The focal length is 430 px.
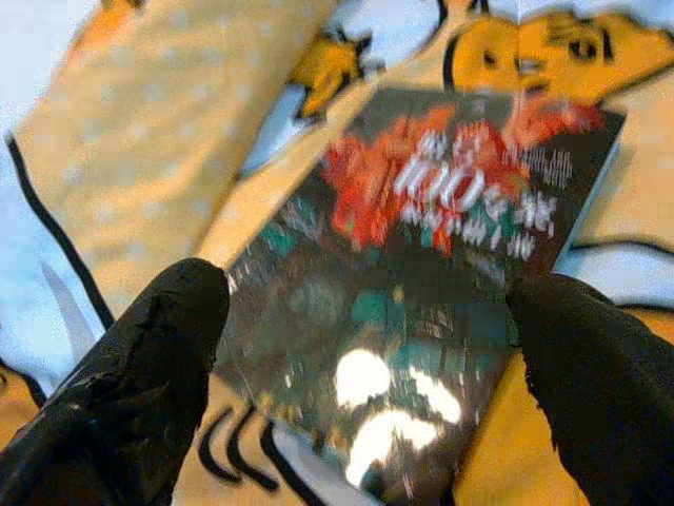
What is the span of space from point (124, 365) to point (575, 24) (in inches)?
13.41

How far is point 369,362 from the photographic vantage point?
177 millimetres

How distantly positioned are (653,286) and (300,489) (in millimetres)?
165

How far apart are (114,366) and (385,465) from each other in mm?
118

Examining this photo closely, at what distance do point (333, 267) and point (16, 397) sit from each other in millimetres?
173

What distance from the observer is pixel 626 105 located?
0.23 m

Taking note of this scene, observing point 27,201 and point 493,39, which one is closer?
point 27,201

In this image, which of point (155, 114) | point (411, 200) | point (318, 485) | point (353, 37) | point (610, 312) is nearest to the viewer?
point (610, 312)

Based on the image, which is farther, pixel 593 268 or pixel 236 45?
pixel 236 45

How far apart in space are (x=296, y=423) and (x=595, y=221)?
0.16 m

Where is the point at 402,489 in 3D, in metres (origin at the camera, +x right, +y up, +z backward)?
(0.022, -0.082, -0.146)

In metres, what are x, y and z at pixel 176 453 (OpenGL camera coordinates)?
(-0.026, -0.033, -0.070)

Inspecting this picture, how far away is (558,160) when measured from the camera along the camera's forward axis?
20.2 cm

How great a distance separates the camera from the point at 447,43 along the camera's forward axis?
0.988 feet

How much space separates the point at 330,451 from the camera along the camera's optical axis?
161mm

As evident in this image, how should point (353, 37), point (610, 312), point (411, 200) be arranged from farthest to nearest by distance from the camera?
point (353, 37), point (411, 200), point (610, 312)

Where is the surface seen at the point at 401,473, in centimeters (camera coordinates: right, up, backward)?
(2.2, -7.8, -14.9)

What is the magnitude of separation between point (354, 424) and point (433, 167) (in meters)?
0.13

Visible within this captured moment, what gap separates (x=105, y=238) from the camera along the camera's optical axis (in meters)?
0.24

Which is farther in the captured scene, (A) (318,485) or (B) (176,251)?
(B) (176,251)

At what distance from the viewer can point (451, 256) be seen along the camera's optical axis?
0.19 metres

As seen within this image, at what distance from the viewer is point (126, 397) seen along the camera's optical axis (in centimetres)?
6.1

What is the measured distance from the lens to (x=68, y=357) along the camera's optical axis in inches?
8.51
